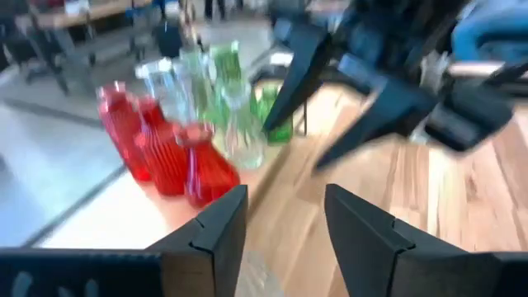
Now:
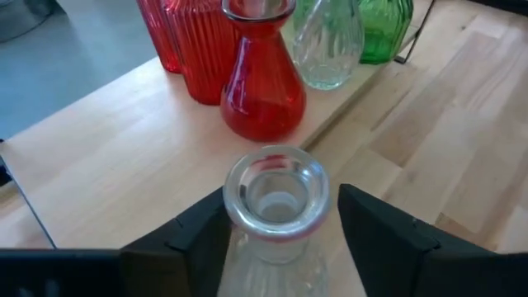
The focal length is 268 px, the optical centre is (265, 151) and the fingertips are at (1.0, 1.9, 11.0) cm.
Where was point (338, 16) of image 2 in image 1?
[244, 124]
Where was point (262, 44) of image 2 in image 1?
[203, 152]
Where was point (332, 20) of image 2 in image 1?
[242, 125]
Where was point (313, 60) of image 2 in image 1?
[238, 153]
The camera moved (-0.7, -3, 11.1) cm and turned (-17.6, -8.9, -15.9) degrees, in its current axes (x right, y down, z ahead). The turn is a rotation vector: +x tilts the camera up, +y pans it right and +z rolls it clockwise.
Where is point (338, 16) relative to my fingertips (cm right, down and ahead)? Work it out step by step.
Same point in image 1: (244, 124)
Lens distortion: small, but the point shifts too little to triangulate reliably
Depth ≈ 20.5 cm
Right of the camera = (x − centre x) × depth ÷ focal length = (338 − 265) × 20.5 ÷ 268 = 5.6 cm
Down from the camera = (y − centre y) × depth ÷ focal length = (16 − 151) × 20.5 ÷ 268 = -10.3 cm
Offset = (right, down, depth) − fingertips = (5.6, -10.3, 20.5) − (1.0, 1.9, 11.0) = (4.6, -12.2, 9.5) cm
Between the fingers? no
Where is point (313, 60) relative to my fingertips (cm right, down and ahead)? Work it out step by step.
Same point in image 1: (238, 153)
Lens distortion: small
With the camera's turn undone = (238, 153) rotated by (17.6, 8.9, 15.9) degrees = (292, 67)
Shift in x = 292 − 313 = -21 px
Pixels from centre = 292 − 265 = 27 px
Depth = (focal length × move right − pixels from centre × move ahead) ÷ shift = (268 × (-0.7) − 27 × 11.1) ÷ (-21) = (-187.6 − 299.7) ÷ (-21) = -487.3 ÷ (-21) = 23.2 cm
Right of the camera = (x − centre x) × depth ÷ focal length = (313 − 265) × 23.2 ÷ 268 = 4.2 cm
Down from the camera = (y − centre y) × depth ÷ focal length = (60 − 151) × 23.2 ÷ 268 = -7.9 cm
Offset = (right, down, depth) − fingertips = (4.2, -7.9, 23.2) − (1.0, 1.9, 11.0) = (3.2, -9.8, 12.2) cm
Between the fingers? no
